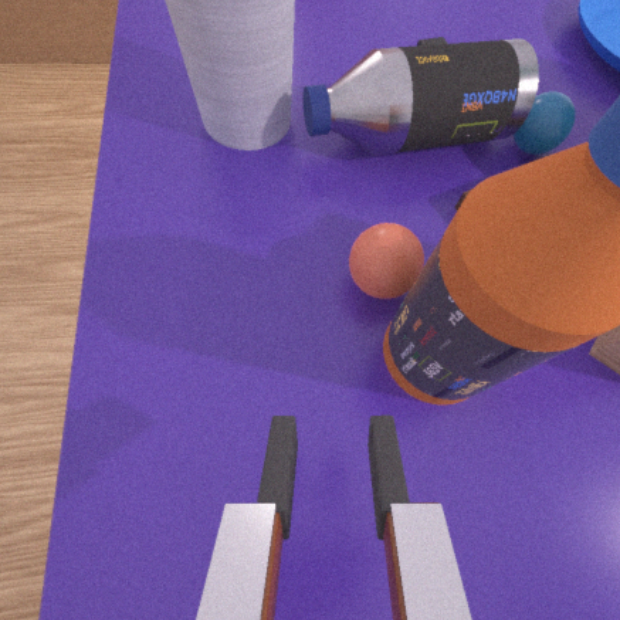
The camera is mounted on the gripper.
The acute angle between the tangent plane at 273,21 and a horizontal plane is 87 degrees.
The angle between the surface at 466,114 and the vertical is 18 degrees.
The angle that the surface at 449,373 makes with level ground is 90 degrees.
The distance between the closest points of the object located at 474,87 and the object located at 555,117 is 0.006 meters.
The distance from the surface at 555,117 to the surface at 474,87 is 0.074 meters.
